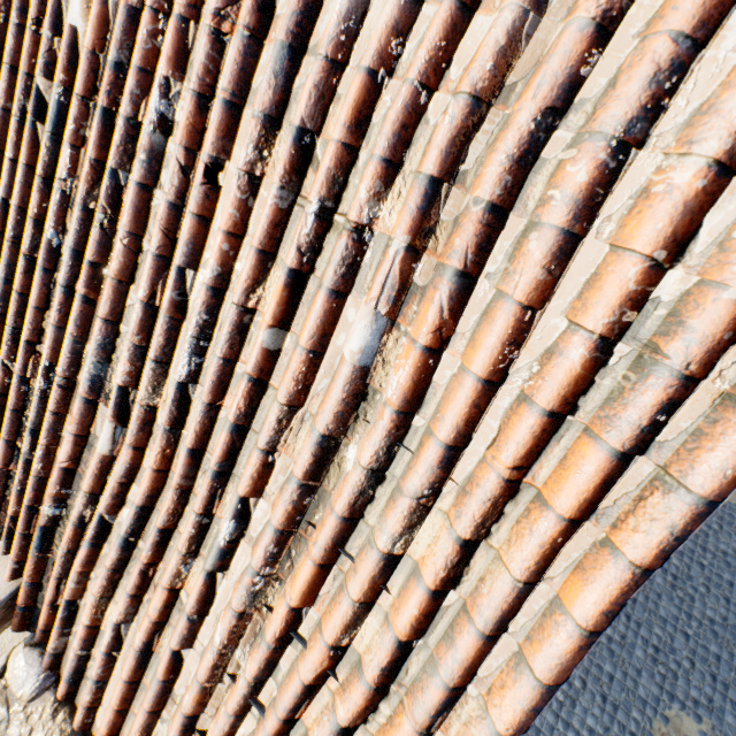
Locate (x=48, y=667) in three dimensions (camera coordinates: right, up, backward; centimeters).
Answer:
(-189, -177, -218)

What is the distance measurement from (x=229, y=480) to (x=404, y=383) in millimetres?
892

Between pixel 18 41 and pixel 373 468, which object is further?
pixel 18 41

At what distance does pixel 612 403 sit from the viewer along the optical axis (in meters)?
0.92

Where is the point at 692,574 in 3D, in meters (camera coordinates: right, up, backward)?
(4.51, -2.86, -5.11)

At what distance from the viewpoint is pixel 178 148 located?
1.47 m

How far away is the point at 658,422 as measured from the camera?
0.87m

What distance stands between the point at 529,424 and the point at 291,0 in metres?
1.53

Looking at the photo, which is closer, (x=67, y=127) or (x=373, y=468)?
(x=373, y=468)

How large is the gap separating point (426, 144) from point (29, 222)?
2.16 m

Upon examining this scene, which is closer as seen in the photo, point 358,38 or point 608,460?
point 608,460

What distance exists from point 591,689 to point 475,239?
19.5 ft

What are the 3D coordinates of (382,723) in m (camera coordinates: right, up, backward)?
(0.05, -1.23, -1.27)

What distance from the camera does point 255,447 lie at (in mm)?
1386

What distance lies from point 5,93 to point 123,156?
1.16m

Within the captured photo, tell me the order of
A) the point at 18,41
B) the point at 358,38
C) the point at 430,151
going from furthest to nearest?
the point at 18,41 > the point at 358,38 > the point at 430,151

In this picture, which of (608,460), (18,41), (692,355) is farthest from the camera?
(18,41)

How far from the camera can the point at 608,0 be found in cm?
86

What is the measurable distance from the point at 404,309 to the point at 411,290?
0.21 feet

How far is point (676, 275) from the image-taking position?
2.84 ft

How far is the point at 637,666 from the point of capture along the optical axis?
455 cm

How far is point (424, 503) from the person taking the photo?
1147mm

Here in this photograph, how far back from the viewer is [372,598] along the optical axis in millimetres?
1264
